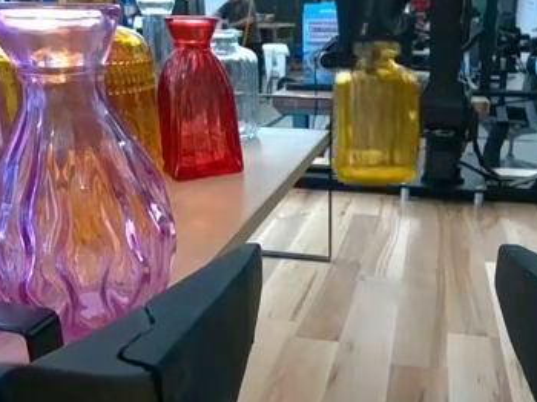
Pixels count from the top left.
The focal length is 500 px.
Quick check: width of the yellow vase at 376,89? Tell me briefly.
5.7 centimetres
Is the pink vase at 77,220 or is the yellow vase at 376,89 the farther one from the camera? Answer in a sentence.
The more distant is the yellow vase.
Can you estimate how long the yellow vase at 376,89 is? Tell me briefly.
Maybe 9.8 centimetres.
